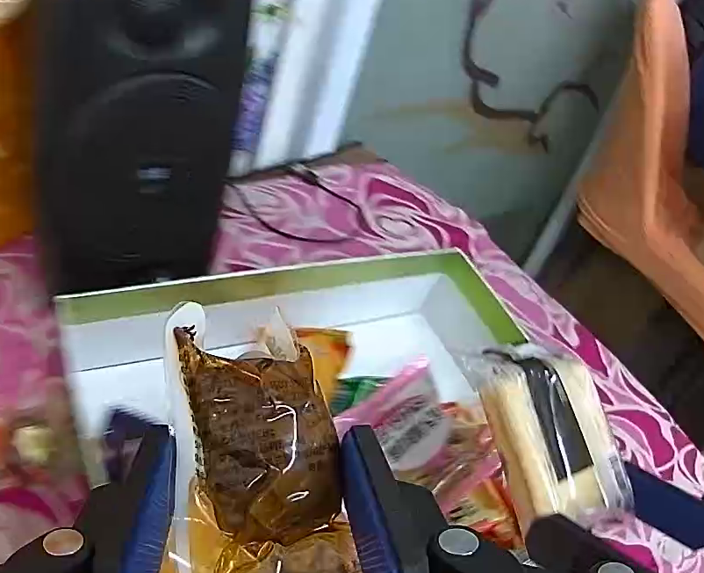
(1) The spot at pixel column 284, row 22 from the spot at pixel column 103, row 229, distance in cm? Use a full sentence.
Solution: The spot at pixel column 103, row 229 lies at a distance from the spot at pixel column 284, row 22 of about 27.3 centimeters.
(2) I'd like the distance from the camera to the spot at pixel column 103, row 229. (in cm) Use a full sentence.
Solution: In camera coordinates, the spot at pixel column 103, row 229 has a depth of 27.4 centimeters.
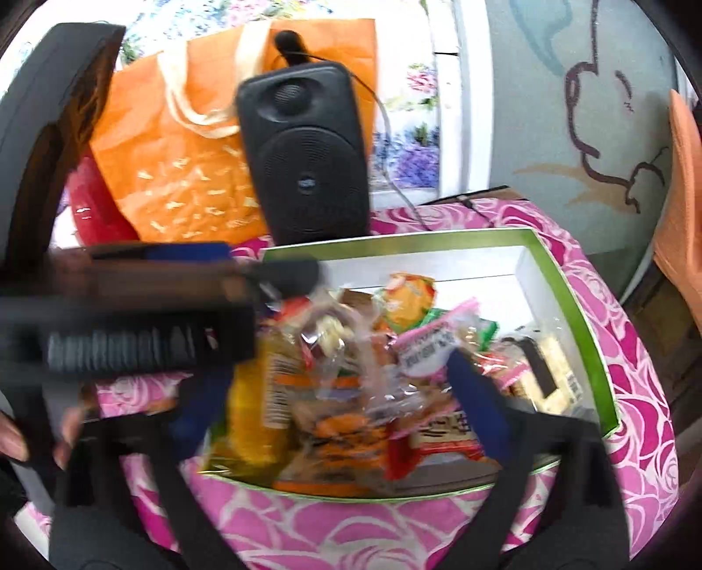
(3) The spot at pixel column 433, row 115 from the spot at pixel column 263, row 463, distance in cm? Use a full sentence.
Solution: The spot at pixel column 263, row 463 lies at a distance from the spot at pixel column 433, row 115 of about 44.4 centimeters.
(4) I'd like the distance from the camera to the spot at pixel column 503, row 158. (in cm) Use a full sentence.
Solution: In camera coordinates, the spot at pixel column 503, row 158 has a depth of 35.7 centimeters.
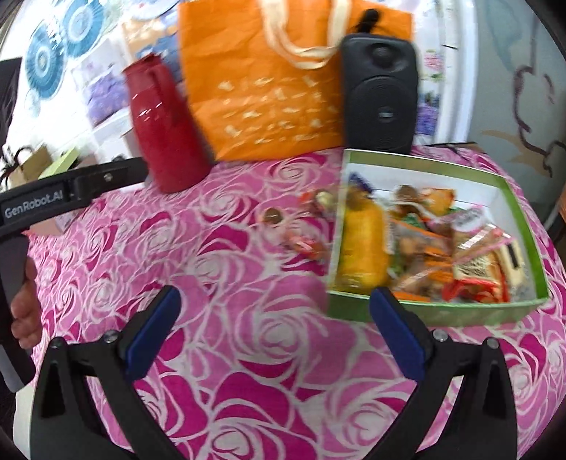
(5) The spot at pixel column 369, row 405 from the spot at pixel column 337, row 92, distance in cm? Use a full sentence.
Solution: The spot at pixel column 337, row 92 lies at a distance from the spot at pixel column 369, row 405 of about 45.2 centimeters.
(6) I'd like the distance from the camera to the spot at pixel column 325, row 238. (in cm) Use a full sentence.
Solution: In camera coordinates, the spot at pixel column 325, row 238 has a depth of 28.5 centimeters.
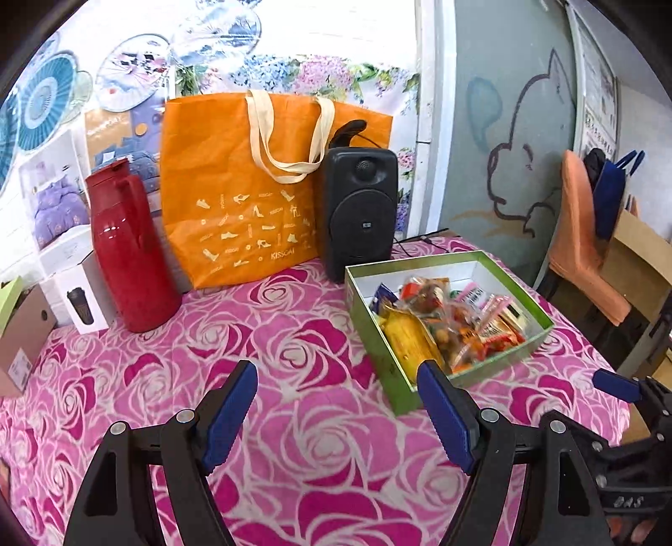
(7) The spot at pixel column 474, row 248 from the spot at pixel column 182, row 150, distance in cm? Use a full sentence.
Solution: The spot at pixel column 182, row 150 lies at a distance from the spot at pixel column 474, row 248 of about 64.7 centimeters.
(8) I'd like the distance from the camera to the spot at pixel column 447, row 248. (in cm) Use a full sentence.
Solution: In camera coordinates, the spot at pixel column 447, row 248 has a depth of 56.4 centimeters.
